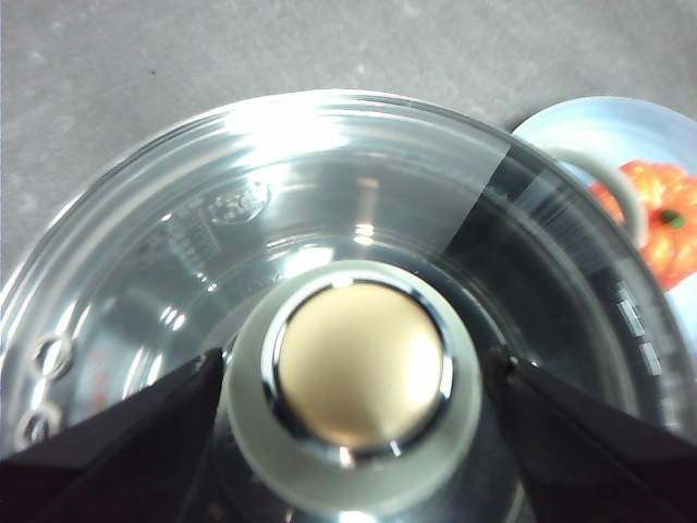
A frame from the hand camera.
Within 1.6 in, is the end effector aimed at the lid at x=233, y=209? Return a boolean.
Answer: false
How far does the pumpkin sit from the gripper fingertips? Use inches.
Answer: 10.0 in
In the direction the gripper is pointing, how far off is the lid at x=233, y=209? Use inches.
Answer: 3.6 in
